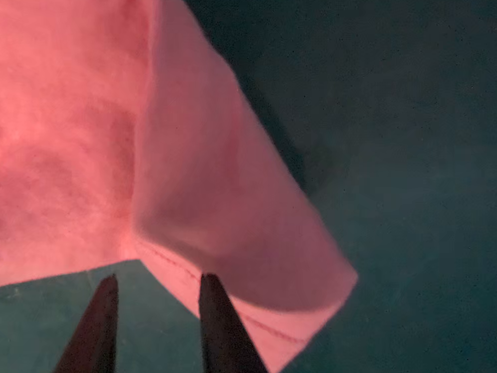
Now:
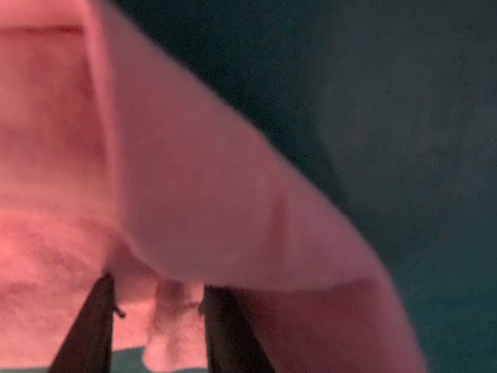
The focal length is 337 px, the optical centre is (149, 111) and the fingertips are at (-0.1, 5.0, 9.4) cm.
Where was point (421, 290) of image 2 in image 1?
[339, 211]
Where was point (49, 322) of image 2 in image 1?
[69, 240]
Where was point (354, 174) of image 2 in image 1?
[286, 119]
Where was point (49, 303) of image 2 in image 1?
[70, 226]
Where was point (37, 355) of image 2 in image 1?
[59, 264]
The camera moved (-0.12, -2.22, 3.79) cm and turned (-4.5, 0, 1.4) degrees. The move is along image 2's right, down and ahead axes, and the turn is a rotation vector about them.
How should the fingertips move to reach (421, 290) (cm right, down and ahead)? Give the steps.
Same point in image 1: (339, 211)
Lens distortion: small
With the camera's turn undone = (339, 211) rotated by (4.5, 0, -1.4) degrees = (337, 178)
Disparity in y = 178 − 290 = -112 px
Pixels from centre = 178 − 111 = 67 px
Depth = (focal length × move down − pixels from centre × move ahead) ÷ disparity = (337 × (-2.22) − 67 × 3.79) ÷ (-112) = (-748.14 − 253.93) ÷ (-112) = -1002.07 ÷ (-112) = 8.9 cm
Right of the camera ≈ 7.2 cm
Down from the camera ≈ 4.5 cm
From the fingertips = (right, down, depth) − fingertips = (7.2, 4.5, 8.9) − (-0.1, 5.0, 9.4) = (7.3, -0.5, -0.5) cm
Between the fingers? no
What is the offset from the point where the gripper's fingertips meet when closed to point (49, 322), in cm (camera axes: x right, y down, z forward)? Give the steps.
Same point in image 1: (69, 240)
Lens distortion: small
With the camera's turn undone = (69, 240) rotated by (4.5, 0, -1.4) degrees = (74, 212)
Disparity in y = 212 − 322 = -110 px
Pixels from centre = 212 − 111 = 101 px
Depth = (focal length × move down − pixels from centre × move ahead) ÷ disparity = (337 × (-2.22) − 101 × 3.79) ÷ (-110) = (-748.14 − 382.79) ÷ (-110) = -1130.93 ÷ (-110) = 10.3 cm
Right of the camera ≈ -3.1 cm
Down from the camera ≈ 6.1 cm
From the fingertips = (right, down, depth) − fingertips = (-3.1, 6.1, 10.3) − (-0.1, 5.0, 9.4) = (-3.0, 1.1, 0.9) cm
Between the fingers? maybe
